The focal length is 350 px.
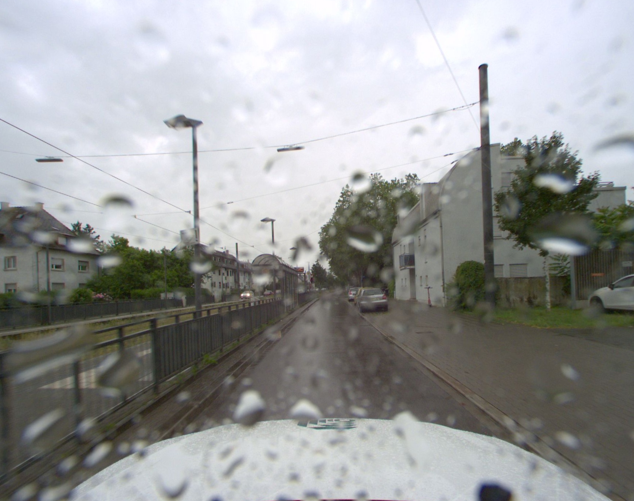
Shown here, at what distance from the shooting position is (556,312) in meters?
12.6

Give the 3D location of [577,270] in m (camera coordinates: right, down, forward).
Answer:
(10.87, 0.87, 14.55)

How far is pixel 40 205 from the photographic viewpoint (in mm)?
44865

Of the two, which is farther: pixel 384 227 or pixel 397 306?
pixel 384 227

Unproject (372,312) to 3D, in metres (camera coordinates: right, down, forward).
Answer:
(3.29, 3.60, 20.32)

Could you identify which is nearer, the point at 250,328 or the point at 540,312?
the point at 250,328

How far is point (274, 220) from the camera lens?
16585 mm

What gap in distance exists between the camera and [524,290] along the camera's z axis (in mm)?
16212

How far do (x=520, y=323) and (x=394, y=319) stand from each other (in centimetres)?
538

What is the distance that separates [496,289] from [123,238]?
1838 inches

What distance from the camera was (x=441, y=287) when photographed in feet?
69.3

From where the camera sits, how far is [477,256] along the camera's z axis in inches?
802

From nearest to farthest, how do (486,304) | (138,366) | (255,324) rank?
(138,366) → (255,324) → (486,304)

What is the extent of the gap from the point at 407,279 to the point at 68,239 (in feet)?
133

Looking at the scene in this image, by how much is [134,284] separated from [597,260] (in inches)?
1761

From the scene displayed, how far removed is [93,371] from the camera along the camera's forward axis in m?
3.25

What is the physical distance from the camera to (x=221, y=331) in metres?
7.25

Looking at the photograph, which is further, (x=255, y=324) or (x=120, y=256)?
(x=120, y=256)

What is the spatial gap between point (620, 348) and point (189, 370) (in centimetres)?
838

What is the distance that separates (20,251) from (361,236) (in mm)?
37128

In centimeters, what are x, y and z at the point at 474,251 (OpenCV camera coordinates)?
(918, 10, 2042)

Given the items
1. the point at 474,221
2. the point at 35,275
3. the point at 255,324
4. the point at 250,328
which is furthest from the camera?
the point at 35,275

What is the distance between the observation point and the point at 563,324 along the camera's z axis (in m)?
10.3
